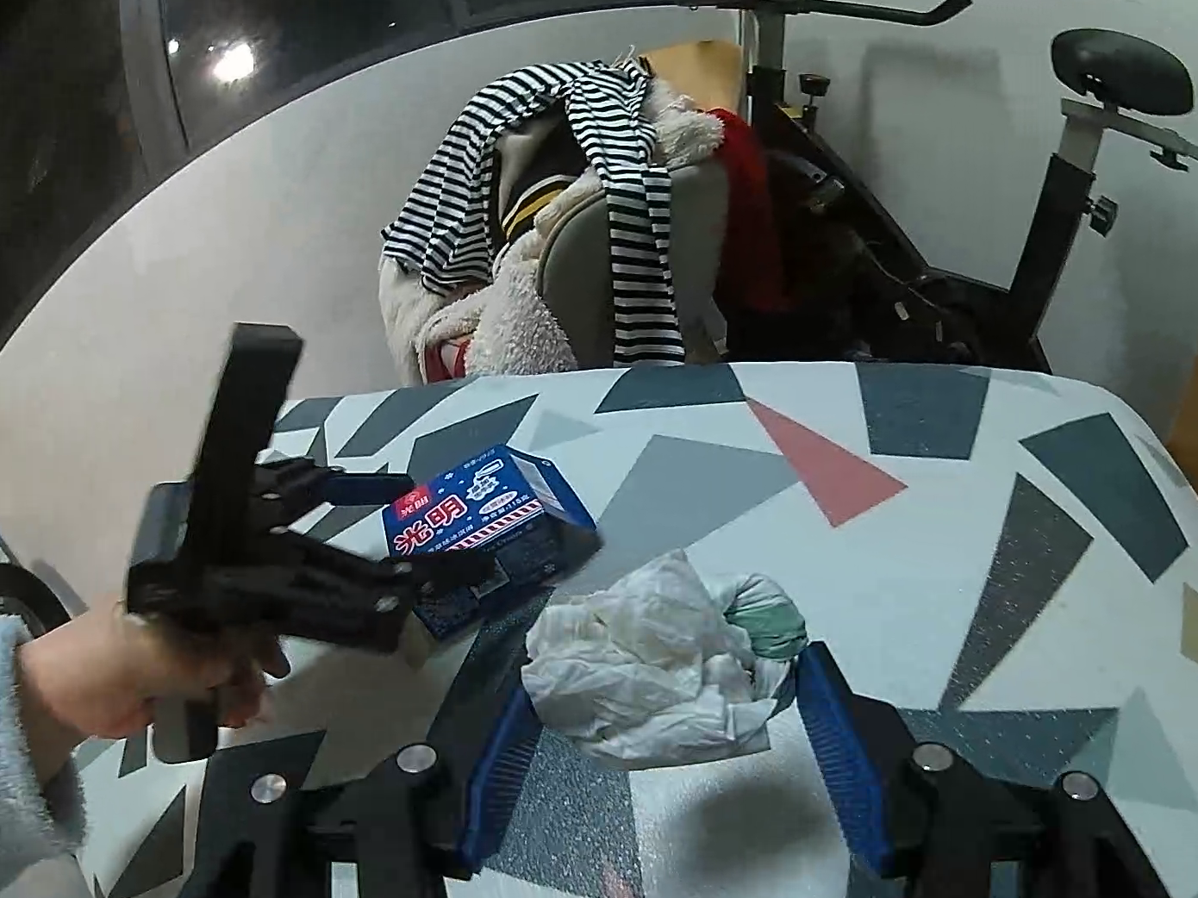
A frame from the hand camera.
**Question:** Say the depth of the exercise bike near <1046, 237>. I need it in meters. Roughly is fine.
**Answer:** Roughly 0.49m

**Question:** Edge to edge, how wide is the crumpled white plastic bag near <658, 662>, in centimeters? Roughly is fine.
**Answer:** Roughly 6cm

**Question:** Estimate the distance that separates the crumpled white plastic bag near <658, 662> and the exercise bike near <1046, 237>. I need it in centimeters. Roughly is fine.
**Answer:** Roughly 75cm

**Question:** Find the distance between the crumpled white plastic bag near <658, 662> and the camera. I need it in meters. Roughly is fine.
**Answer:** Roughly 0.10m

